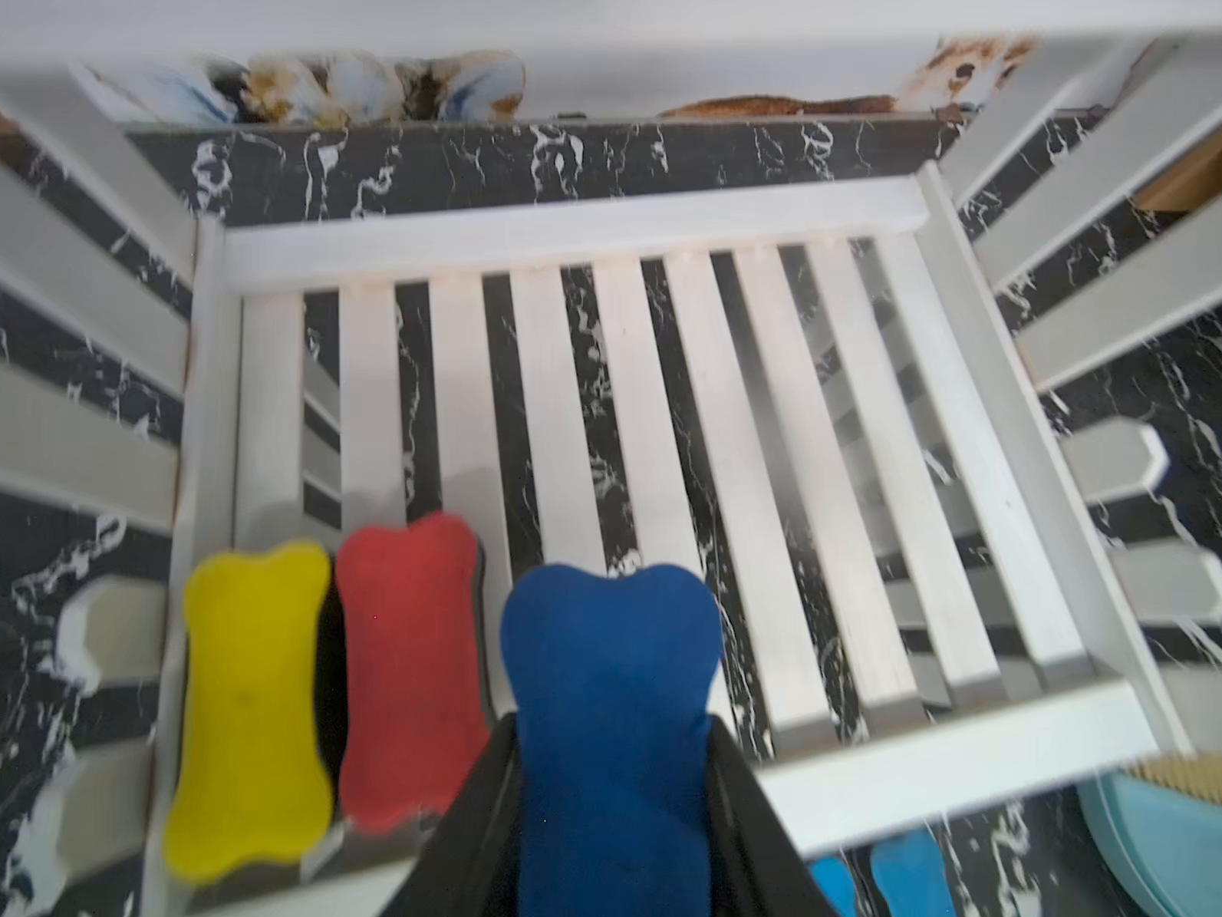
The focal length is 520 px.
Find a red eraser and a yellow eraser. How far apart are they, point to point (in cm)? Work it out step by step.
Red eraser: pixel (404, 573), depth ≈ 14.2 cm
Yellow eraser: pixel (256, 800), depth ≈ 12.3 cm
Difference across the image ≈ 5.4 cm
Depth difference = 14.2 - 12.3 = 1.9 cm
Distance = sqrt(difference across the image^2 + depth difference^2) = sqrt(5.4^2 + 1.9^2) = 5.7 cm
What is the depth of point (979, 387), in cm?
19.7
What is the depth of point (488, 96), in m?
0.401
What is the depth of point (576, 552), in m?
0.165
